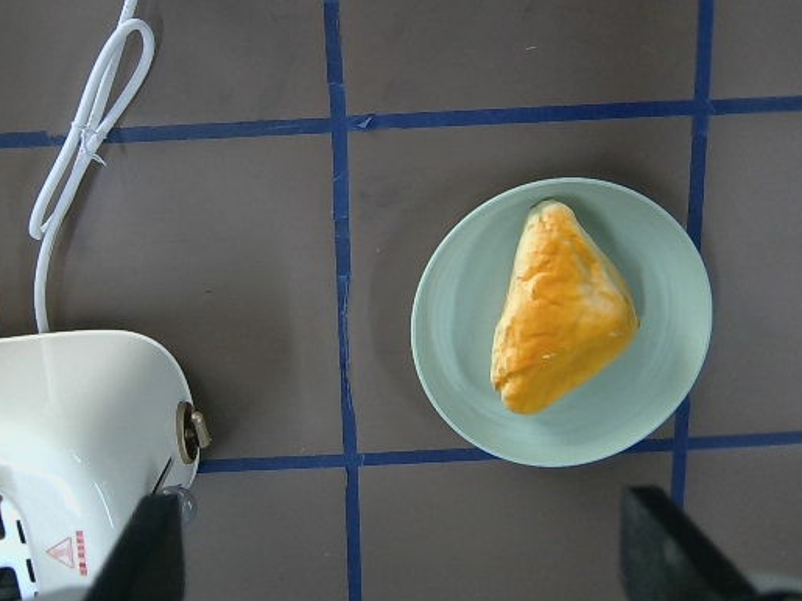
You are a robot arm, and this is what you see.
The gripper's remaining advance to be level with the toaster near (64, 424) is 201 mm.
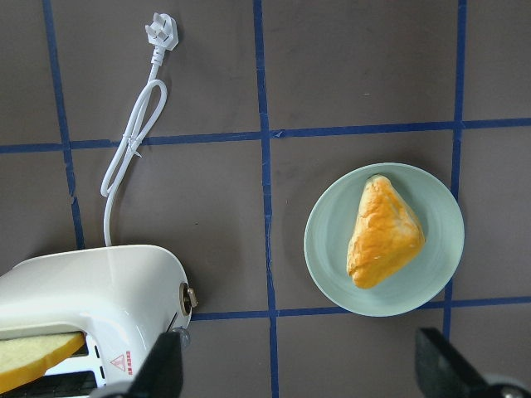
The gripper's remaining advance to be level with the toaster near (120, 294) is 202 mm.
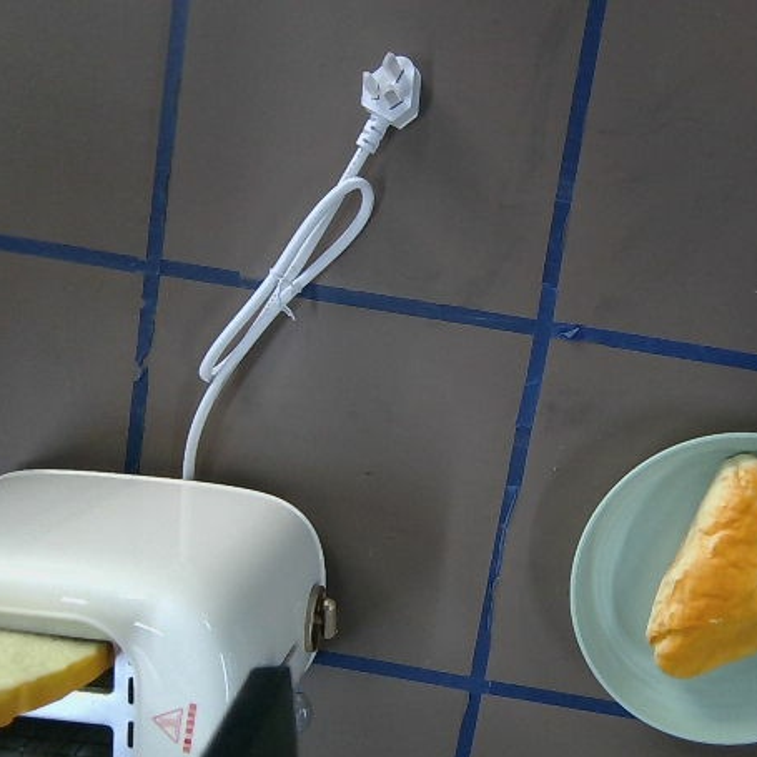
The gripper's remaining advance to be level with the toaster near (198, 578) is 202 mm.
